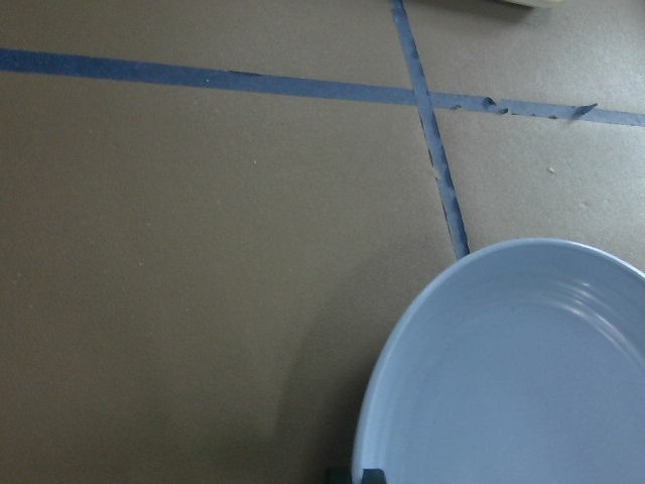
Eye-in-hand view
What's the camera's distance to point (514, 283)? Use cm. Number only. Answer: 21.6
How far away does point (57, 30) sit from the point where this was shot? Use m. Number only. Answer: 0.191
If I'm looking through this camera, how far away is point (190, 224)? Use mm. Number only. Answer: 186
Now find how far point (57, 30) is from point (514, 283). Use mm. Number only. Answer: 225
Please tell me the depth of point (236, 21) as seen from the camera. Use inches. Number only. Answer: 8.9
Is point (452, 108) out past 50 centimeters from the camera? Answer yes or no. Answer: no
